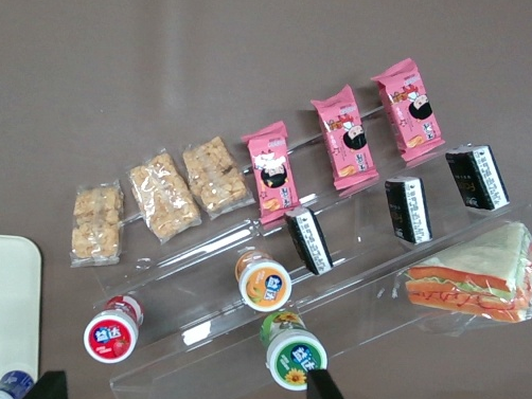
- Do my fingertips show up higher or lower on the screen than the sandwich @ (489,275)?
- Lower.
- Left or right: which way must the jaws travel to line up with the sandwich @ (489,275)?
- Right.
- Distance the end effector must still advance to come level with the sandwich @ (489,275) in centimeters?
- 21.5 centimetres.
